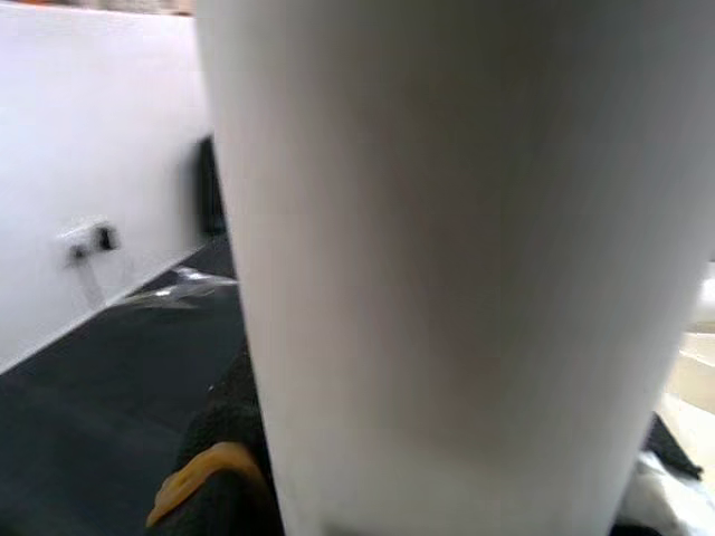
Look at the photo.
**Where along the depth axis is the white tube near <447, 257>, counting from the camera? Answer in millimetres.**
50 millimetres, roughly.

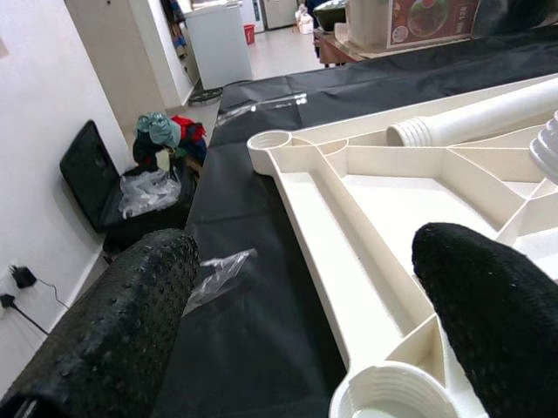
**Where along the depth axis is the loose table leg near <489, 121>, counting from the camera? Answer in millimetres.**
361 millimetres, roughly.

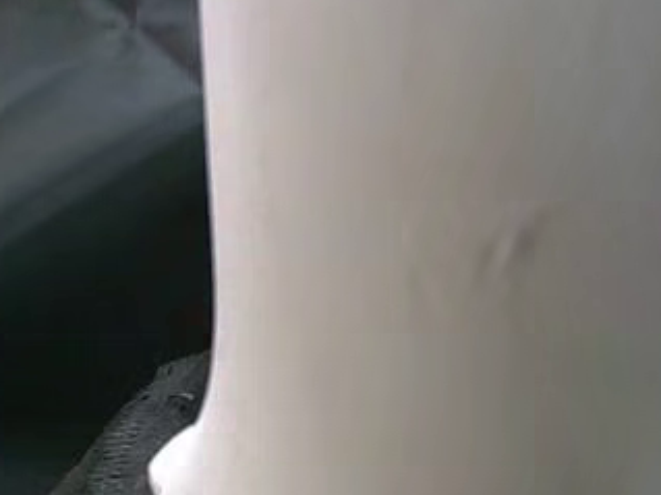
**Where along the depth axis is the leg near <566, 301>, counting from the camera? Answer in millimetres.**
55 millimetres, roughly.

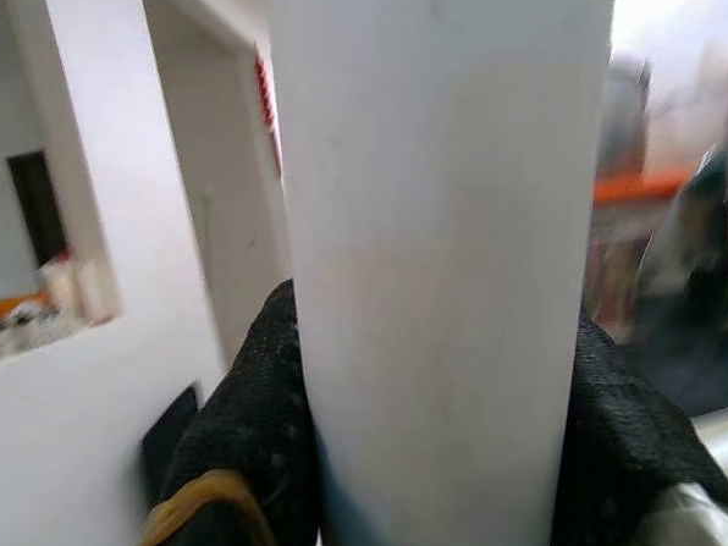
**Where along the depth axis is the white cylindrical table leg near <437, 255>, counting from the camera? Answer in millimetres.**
52 millimetres, roughly.

